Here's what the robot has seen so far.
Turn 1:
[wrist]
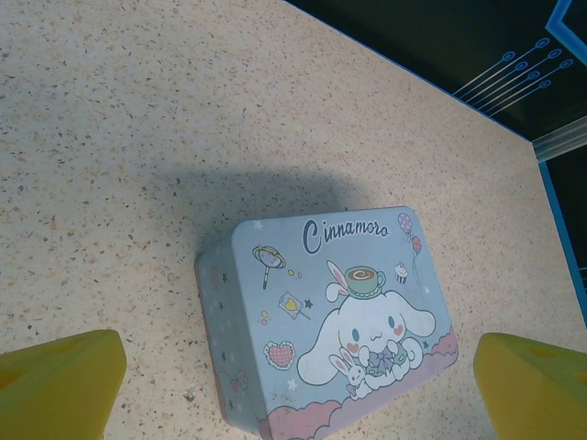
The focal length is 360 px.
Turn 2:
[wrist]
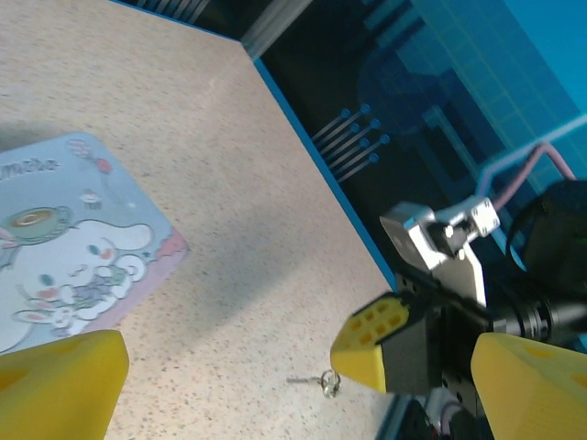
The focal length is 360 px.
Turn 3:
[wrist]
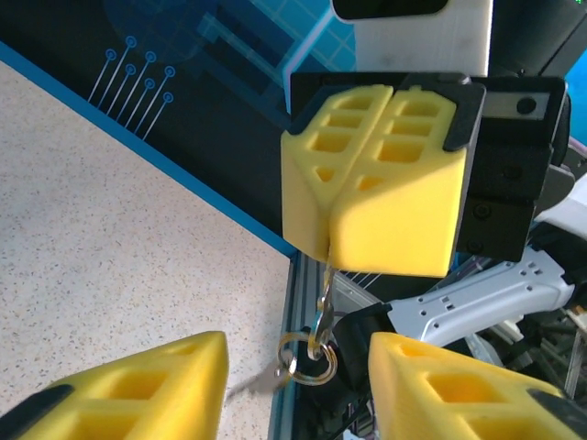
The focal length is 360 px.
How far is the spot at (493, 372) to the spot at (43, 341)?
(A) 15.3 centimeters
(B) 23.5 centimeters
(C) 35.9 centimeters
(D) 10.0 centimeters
(C) 35.9 centimeters

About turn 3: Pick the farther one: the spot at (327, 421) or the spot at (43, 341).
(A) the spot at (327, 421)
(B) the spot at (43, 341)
(A) the spot at (327, 421)

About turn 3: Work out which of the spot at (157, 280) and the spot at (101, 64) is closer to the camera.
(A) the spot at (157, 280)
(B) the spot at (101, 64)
(A) the spot at (157, 280)

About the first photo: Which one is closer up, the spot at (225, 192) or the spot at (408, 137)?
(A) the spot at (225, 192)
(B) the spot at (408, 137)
(A) the spot at (225, 192)

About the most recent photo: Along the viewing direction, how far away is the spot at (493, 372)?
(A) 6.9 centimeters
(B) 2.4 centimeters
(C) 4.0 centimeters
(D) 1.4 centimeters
(A) 6.9 centimeters

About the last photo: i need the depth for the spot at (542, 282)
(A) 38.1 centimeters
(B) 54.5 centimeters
(A) 38.1 centimeters

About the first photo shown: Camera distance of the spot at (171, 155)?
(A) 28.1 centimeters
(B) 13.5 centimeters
(A) 28.1 centimeters

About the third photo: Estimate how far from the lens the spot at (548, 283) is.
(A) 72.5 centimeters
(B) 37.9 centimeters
(B) 37.9 centimeters

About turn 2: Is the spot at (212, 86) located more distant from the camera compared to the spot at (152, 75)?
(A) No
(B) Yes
(B) Yes

